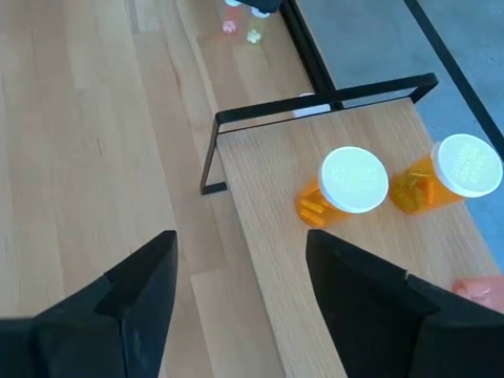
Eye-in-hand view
Would a 0.02 m gap between the fingers be wide enough for the yellowish bottle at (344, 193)? Reply YES or NO.
NO
hey, quick one: which side does the yellowish bottle need to scoot toward to be centred horizontally in the picture?
left
